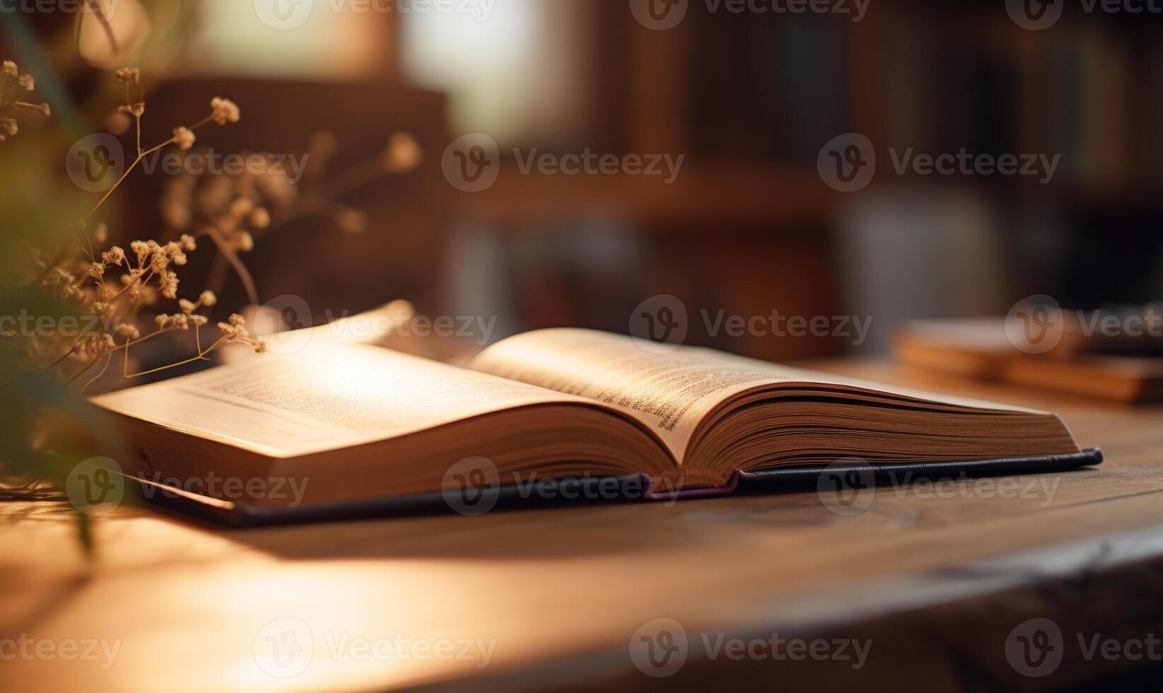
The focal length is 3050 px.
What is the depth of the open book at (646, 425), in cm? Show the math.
Endpoints: (124, 444), (1049, 412)
True size ≈ 33.0 cm
Size in pixels = √((1049 − 124)² + (444 − 412)²) = 926 px
Distance from the camera = focal length × true size / size in pixels = 3050 × 33.0 / 926 = 108.7 cm
